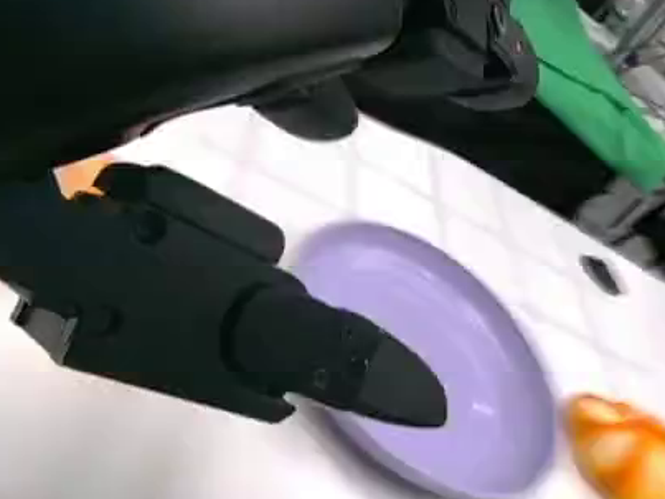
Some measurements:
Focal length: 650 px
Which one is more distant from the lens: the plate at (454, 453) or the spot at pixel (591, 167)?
the spot at pixel (591, 167)

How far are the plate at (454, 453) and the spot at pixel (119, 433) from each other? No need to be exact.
roughly 18 centimetres

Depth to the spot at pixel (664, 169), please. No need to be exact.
roughly 86 centimetres

